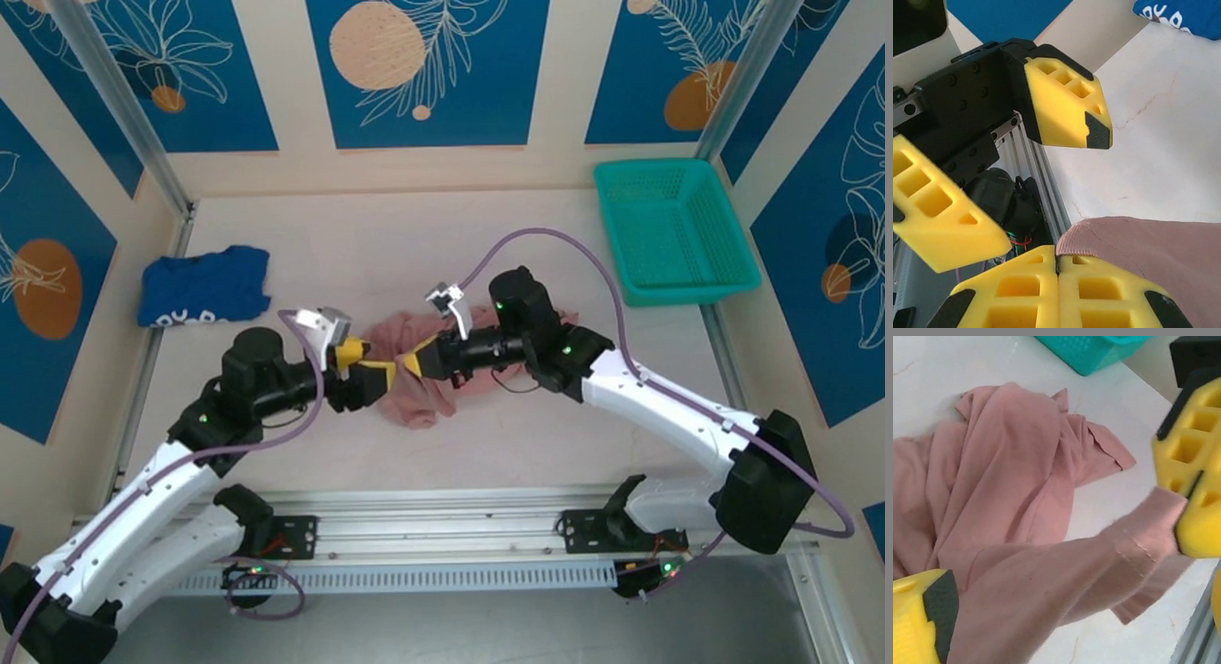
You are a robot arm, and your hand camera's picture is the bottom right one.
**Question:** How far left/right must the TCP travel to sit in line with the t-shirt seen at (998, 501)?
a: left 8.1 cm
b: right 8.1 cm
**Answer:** a

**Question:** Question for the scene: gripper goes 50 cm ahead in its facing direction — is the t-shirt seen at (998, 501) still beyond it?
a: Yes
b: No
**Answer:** b

